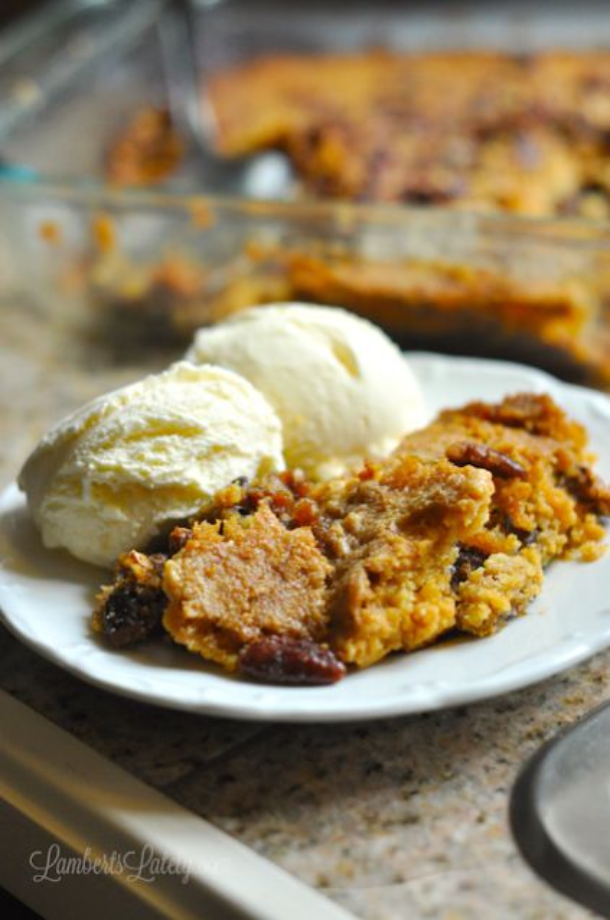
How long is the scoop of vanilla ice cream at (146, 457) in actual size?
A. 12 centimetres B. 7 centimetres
B.
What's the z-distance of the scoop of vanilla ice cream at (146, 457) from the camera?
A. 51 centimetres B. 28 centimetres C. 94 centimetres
A.
